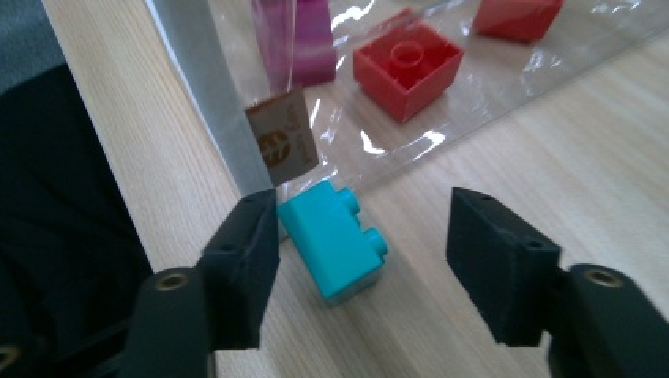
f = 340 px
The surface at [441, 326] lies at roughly 0.12 m from the camera.
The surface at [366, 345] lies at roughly 0.12 m from the camera.
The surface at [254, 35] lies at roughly 0.18 m from the camera.
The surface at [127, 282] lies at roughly 0.22 m from the camera.
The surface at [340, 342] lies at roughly 0.12 m from the camera.
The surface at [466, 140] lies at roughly 0.14 m from the camera.
